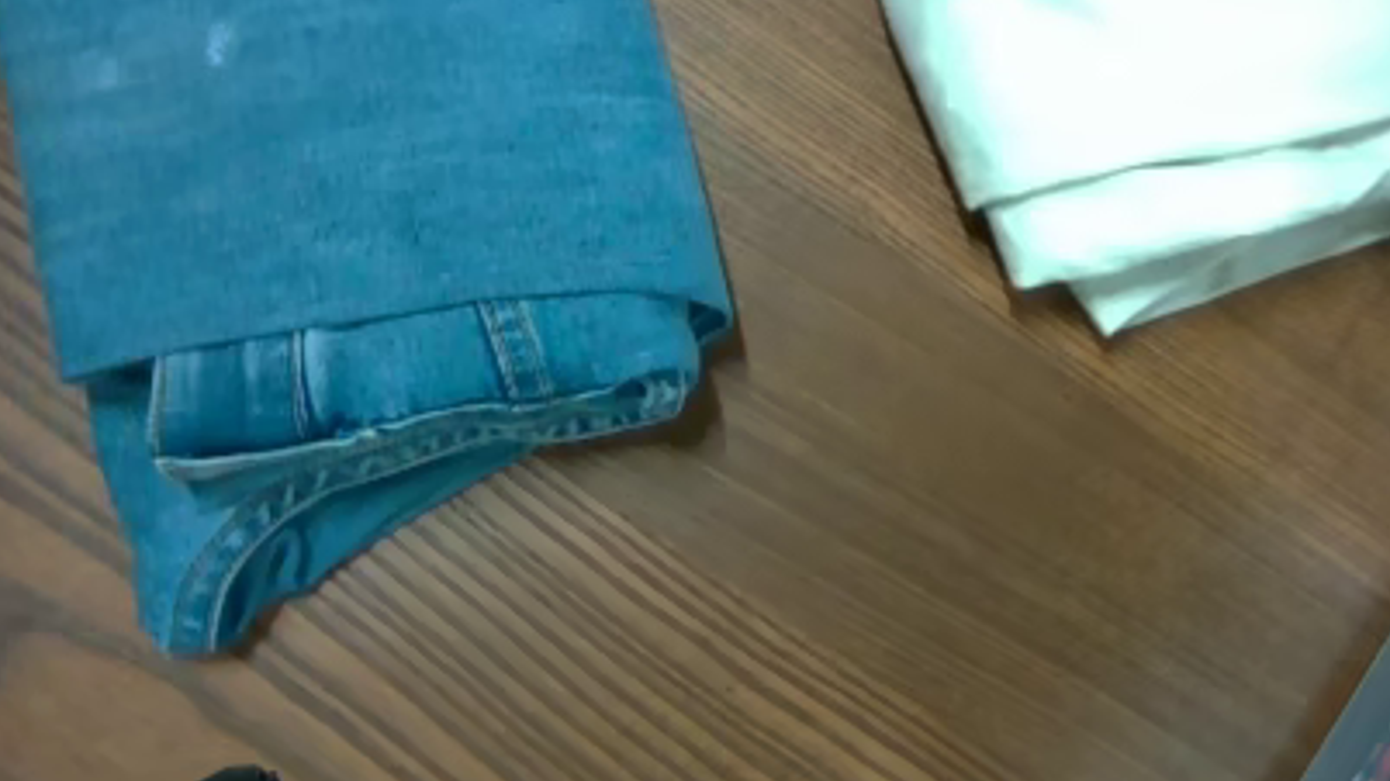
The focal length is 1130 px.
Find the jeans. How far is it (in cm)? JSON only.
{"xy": [371, 229], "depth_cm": 29.4}
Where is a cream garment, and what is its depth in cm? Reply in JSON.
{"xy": [1163, 25], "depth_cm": 34.5}
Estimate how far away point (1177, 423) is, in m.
0.377
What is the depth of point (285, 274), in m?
0.289
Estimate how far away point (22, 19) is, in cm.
29.9
